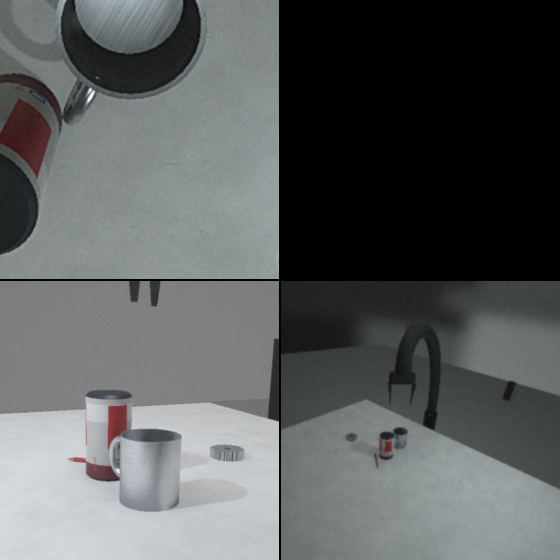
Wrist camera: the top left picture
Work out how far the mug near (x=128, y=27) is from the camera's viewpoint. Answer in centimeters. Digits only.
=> 32.4
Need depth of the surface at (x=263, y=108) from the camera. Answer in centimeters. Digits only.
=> 35.4
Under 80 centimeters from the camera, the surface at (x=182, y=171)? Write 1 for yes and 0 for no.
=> 1
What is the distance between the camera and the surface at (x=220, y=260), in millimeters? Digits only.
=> 410
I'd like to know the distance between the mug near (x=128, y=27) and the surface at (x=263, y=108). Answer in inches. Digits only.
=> 4.4
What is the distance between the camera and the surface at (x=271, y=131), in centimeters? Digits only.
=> 36.2
